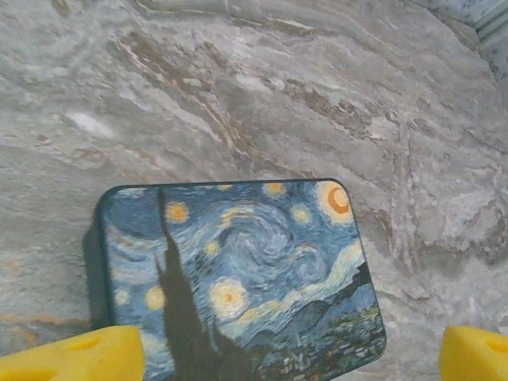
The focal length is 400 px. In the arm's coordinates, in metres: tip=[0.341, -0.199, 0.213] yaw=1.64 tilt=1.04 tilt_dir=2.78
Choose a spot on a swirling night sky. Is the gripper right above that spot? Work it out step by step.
Swirling night sky: pixel (240, 289)
Spot straight below the gripper: (100, 370)
Error right in the image: about 0.051 m
Error up in the image: about 0.042 m
Image right, in the arm's axes = (cos(yaw), sin(yaw)) = (cos(1.64), sin(1.64)) = (-0.069, 0.998)
Image up, in the arm's axes = (-sin(yaw), cos(yaw)) = (-0.998, -0.069)
Move = error right * image right + error up * image up = 0.051 * (-0.069, 0.998) + 0.042 * (-0.998, -0.069) = (-0.045, 0.048) m
Goal = tip + move = (0.341, -0.199) + (-0.045, 0.048) = (0.296, -0.151) m
Distance to move = sqrt((-0.045)^2 + 0.048^2) = 0.066 m
Lined up (within 0.02 m)? 0.066 >= 0.02, so no
